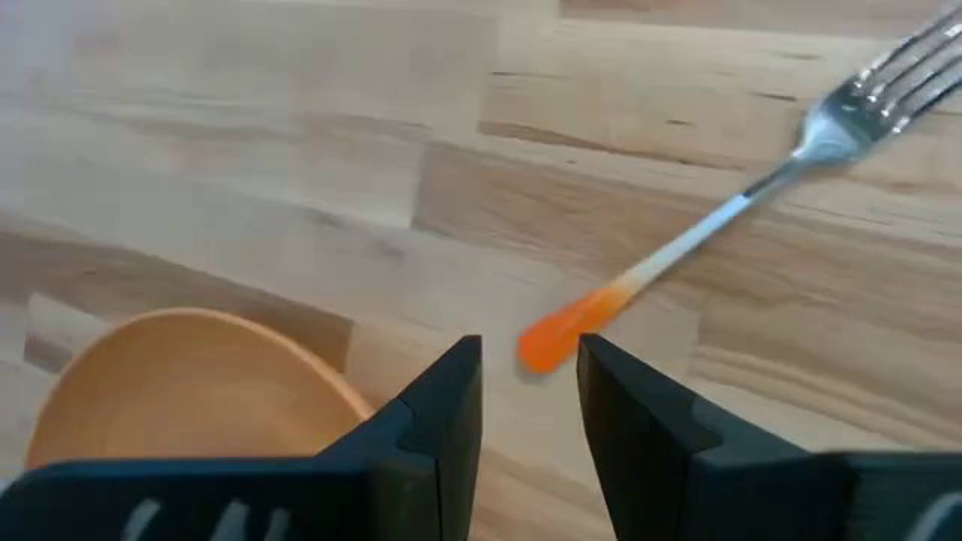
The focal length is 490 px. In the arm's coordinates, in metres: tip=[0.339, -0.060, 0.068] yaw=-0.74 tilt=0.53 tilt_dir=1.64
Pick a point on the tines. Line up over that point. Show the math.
Tines: pixel (902, 75)
Going straight down, the gripper lands at: (599, 321)
Error right in the image ~ 0.093 m
Error up in the image ~ 0.079 m
Image right, in the arm's axes = (cos(yaw), sin(yaw)) = (cos(-0.74), sin(-0.74)) = (0.738, -0.674)
Image up, in the arm's axes = (-sin(yaw), cos(yaw)) = (0.674, 0.738)
Move = error right * image right + error up * image up = 0.093 * (0.738, -0.674) + 0.079 * (0.674, 0.738) = (0.122, -0.004) m
New position = tip + move = (0.339, -0.060) + (0.122, -0.004) = (0.461, -0.064) m
Length of the move = sqrt(0.122**2 + (-0.004)**2) = 0.122 m
Lined up to begin with (within 0.02 m)? 0.122 >= 0.02, so no
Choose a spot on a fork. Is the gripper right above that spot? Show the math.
Fork: pixel (782, 166)
Going straight down, the gripper lands at: (599, 321)
Error right in the image ~ 0.060 m
Error up in the image ~ 0.053 m
Image right, in the arm's axes = (cos(yaw), sin(yaw)) = (cos(-0.74), sin(-0.74)) = (0.738, -0.674)
Image up, in the arm's axes = (-sin(yaw), cos(yaw)) = (0.674, 0.738)
Move = error right * image right + error up * image up = 0.060 * (0.738, -0.674) + 0.053 * (0.674, 0.738) = (0.080, -0.001) m
New position = tip + move = (0.339, -0.060) + (0.080, -0.001) = (0.419, -0.061) m
Length of the move = sqrt(0.080**2 + (-0.001)**2) = 0.080 m
Lined up (within 0.02 m)? 0.080 >= 0.02, so no
